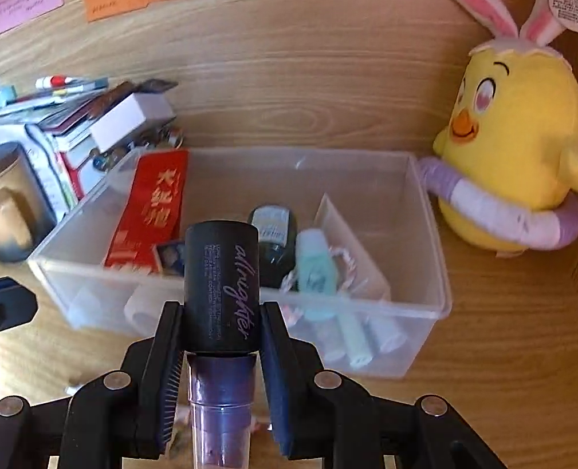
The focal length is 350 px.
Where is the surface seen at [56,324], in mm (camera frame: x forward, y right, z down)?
(243, -190, 78)

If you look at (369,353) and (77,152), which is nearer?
(369,353)

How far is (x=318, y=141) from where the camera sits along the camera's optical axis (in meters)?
0.392

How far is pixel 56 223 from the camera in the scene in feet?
1.144

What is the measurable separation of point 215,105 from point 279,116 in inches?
2.93

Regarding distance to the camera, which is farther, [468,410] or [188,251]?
[468,410]

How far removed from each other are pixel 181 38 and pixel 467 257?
14.29 inches

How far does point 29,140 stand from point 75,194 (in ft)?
0.298

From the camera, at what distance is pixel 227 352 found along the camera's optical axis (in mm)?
104

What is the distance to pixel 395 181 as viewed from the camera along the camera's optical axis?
29.0cm

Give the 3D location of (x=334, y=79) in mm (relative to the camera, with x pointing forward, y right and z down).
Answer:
(345, 53, -160)

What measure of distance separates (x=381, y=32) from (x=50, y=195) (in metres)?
0.410

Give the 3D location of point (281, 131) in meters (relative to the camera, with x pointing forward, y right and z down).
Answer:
(0.391, -0.006, -0.117)

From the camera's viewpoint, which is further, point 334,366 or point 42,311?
point 42,311

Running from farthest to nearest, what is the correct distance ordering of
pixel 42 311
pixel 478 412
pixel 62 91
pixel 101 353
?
pixel 62 91, pixel 42 311, pixel 101 353, pixel 478 412

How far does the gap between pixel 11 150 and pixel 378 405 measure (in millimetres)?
372

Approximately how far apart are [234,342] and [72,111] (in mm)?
350

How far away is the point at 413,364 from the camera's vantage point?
214 mm

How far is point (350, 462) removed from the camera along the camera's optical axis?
5.5cm

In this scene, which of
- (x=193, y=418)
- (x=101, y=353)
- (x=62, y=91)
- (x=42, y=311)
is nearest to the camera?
(x=193, y=418)

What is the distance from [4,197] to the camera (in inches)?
9.45

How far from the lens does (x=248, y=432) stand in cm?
10.5

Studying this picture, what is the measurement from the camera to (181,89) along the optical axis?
37.4 centimetres
